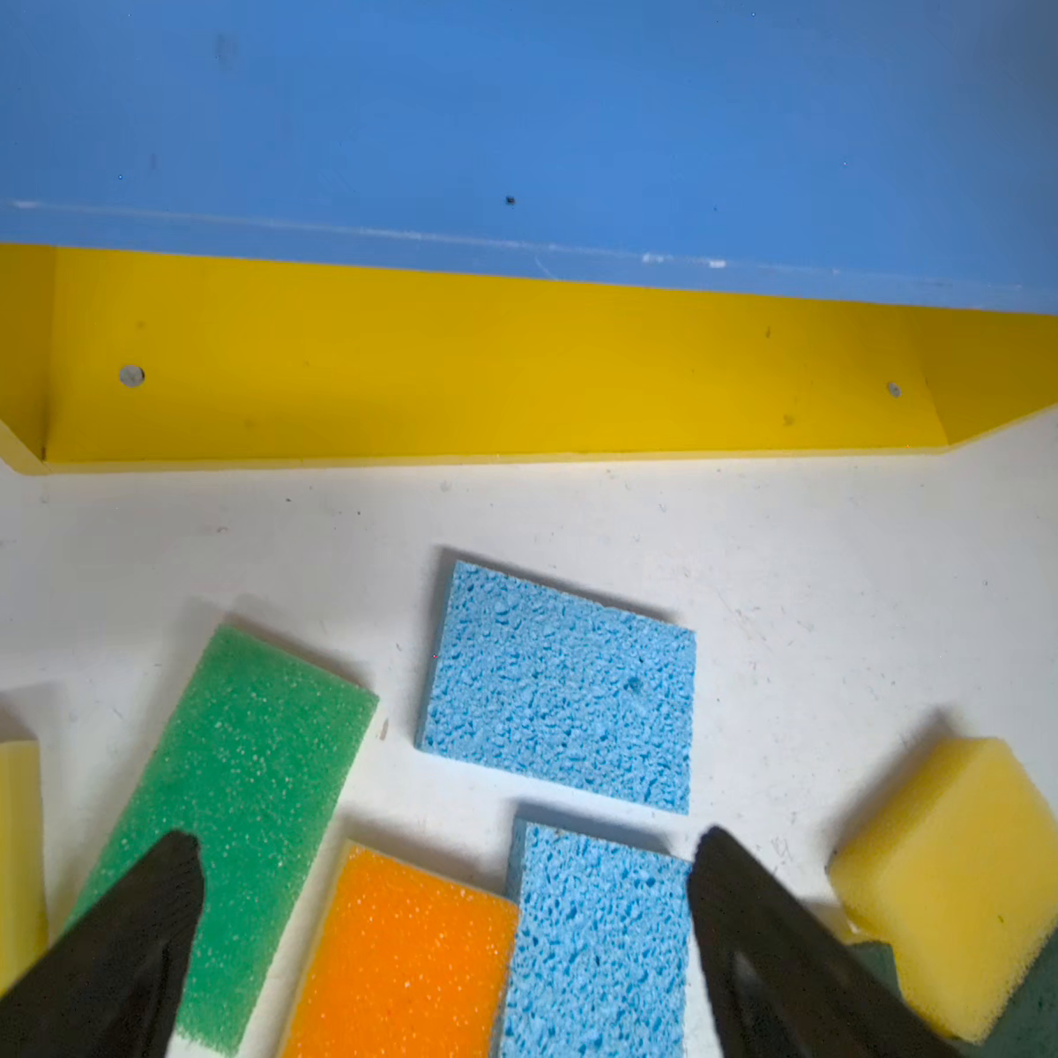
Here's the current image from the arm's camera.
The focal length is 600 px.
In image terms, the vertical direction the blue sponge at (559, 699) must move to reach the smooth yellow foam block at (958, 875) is down.
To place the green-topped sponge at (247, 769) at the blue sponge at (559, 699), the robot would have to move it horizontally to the right in the image.
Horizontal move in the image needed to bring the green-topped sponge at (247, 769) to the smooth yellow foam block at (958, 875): right.
